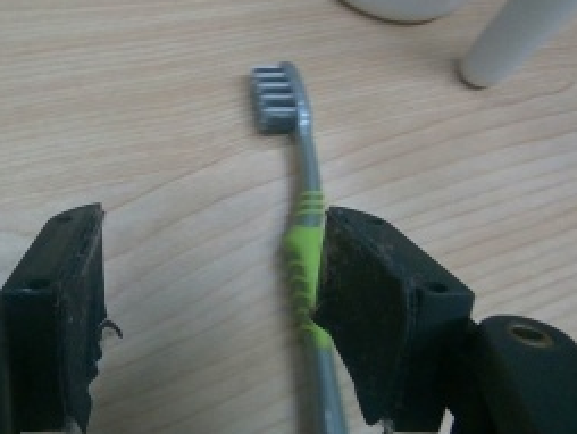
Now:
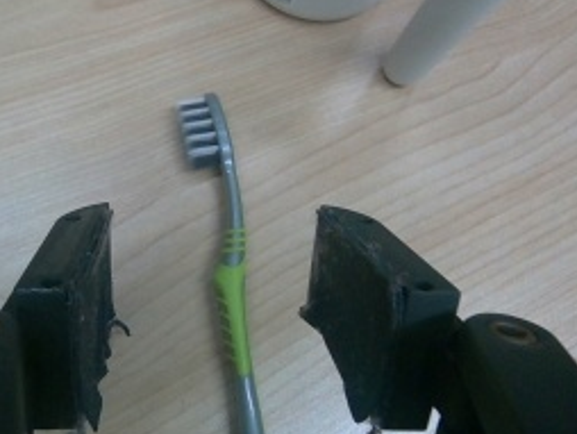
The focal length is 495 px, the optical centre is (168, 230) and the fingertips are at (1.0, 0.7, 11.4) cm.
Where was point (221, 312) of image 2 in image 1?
[296, 277]
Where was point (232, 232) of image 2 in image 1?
[309, 194]
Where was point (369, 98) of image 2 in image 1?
[445, 95]
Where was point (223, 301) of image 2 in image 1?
[299, 262]
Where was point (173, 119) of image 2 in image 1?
[244, 85]
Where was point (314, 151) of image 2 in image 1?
[390, 135]
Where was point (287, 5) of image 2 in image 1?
out of view
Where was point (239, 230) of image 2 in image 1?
[316, 193]
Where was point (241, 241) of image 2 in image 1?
[319, 204]
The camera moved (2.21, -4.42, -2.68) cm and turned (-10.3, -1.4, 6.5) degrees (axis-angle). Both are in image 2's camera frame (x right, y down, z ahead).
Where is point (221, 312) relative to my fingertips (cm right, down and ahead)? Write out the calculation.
Same point in image 1: (296, 277)
Lens distortion: small
With the camera's turn undone = (296, 277) rotated by (10.3, 1.4, -6.5) degrees = (309, 172)
Shift in y = 172 - 312 = -140 px
Pixels from centre = 172 - 230 = -58 px
Depth = (focal length * move down - pixels from centre * move ahead) / shift = (495 * (-4.42) - (-58) * (-2.68)) / (-140) = (-2187.9 - 155.44) / (-140) = -2343.34 / (-140) = 16.7 cm
Right of the camera = (x - centre x) * depth / focal length = (221 - 168) * 16.7 / 495 = 1.8 cm
Down from the camera = (y - centre y) * depth / focal length = (312 - 230) * 16.7 / 495 = 2.8 cm
From the fingertips = (right, down, depth) - fingertips = (1.8, 2.8, 16.7) - (1.0, 0.7, 11.4) = (0.8, 2.1, 5.3) cm
Is that point where the fingertips would close? no
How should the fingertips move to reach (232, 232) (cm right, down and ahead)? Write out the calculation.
Same point in image 1: (309, 194)
Lens distortion: small
With the camera's turn undone = (309, 194) rotated by (10.3, 1.4, -6.5) degrees = (317, 85)
Shift in y = 85 - 232 = -147 px
Pixels from centre = 85 - 230 = -145 px
Depth = (focal length * move down - pixels from centre * move ahead) / shift = (495 * (-4.42) - (-145) * (-2.68)) / (-147) = (-2187.9 - 388.6) / (-147) = -2576.5 / (-147) = 17.5 cm
Right of the camera = (x - centre x) * depth / focal length = (232 - 168) * 17.5 / 495 = 2.3 cm
Down from the camera = (y - centre y) * depth / focal length = (232 - 230) * 17.5 / 495 = 0.1 cm
From the fingertips = (right, down, depth) - fingertips = (2.3, 0.1, 17.5) - (1.0, 0.7, 11.4) = (1.3, -0.6, 6.1) cm
Is that point where the fingertips would close? no
